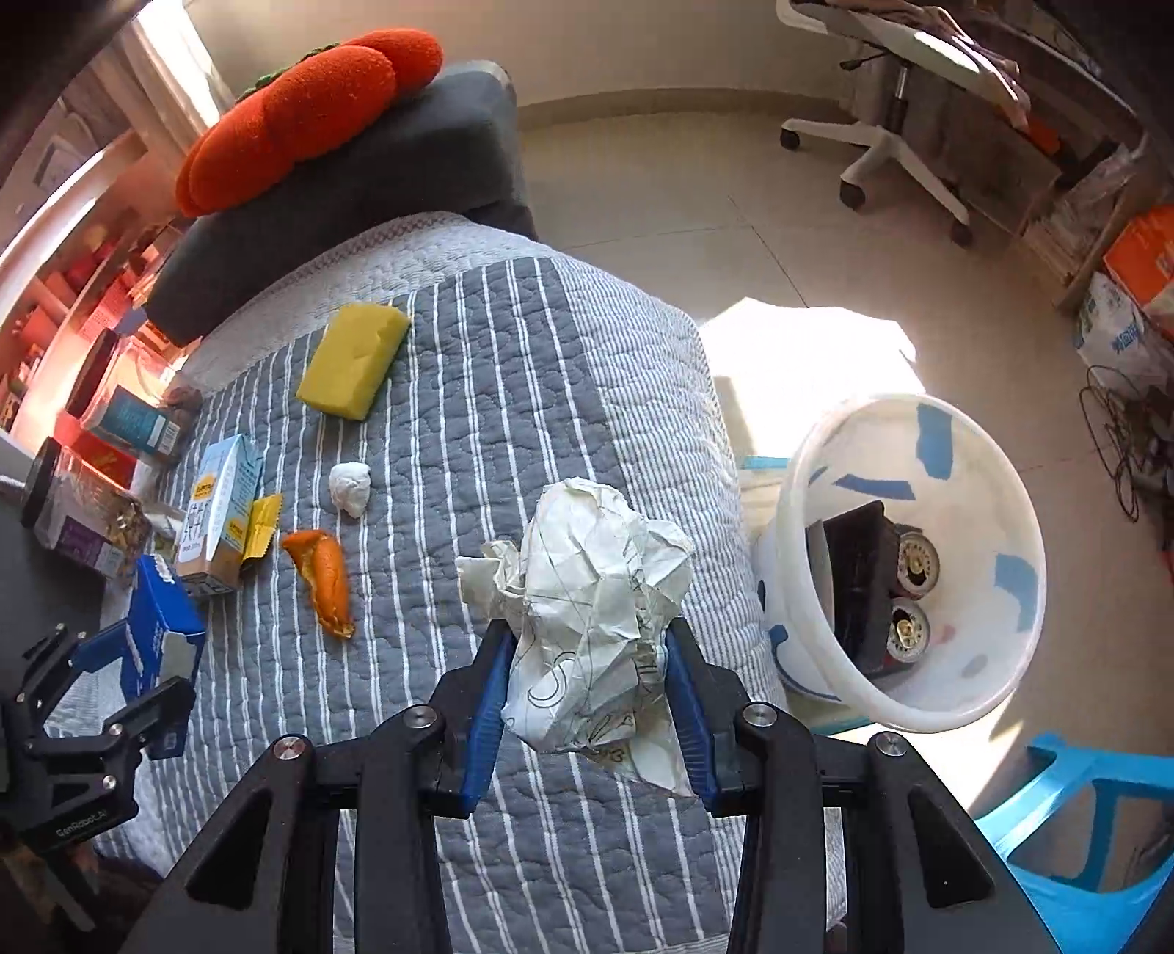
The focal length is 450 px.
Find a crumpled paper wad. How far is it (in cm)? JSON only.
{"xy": [598, 594], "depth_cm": 10.3}
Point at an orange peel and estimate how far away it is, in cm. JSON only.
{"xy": [323, 580], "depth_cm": 24.1}
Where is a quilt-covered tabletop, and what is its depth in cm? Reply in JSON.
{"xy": [528, 381], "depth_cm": 28.7}
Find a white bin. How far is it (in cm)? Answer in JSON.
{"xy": [807, 470], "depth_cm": 20.2}
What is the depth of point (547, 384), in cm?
28.6
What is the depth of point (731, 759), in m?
0.069
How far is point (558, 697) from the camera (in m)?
0.098
